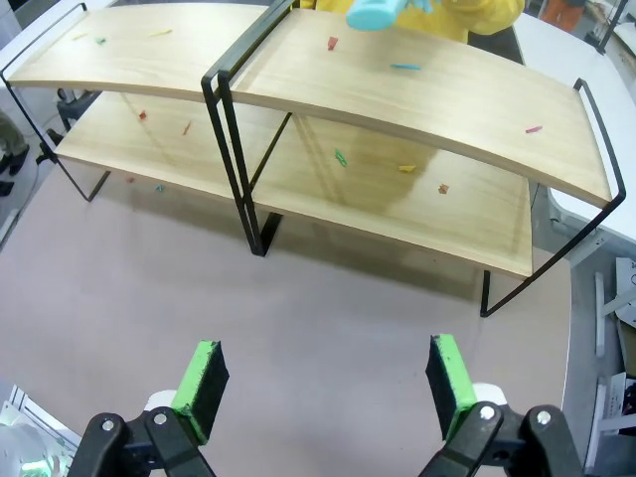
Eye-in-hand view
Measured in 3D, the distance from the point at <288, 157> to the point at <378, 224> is 16.2 cm.
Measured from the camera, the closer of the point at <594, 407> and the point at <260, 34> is the point at <260, 34>.
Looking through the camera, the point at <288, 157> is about 50.4 cm away.
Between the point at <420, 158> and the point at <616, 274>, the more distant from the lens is the point at <616, 274>.
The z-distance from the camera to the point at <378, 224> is 45.5 cm.
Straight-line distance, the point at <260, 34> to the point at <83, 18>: 39.5 cm.
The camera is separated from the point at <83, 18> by 43.4 cm.
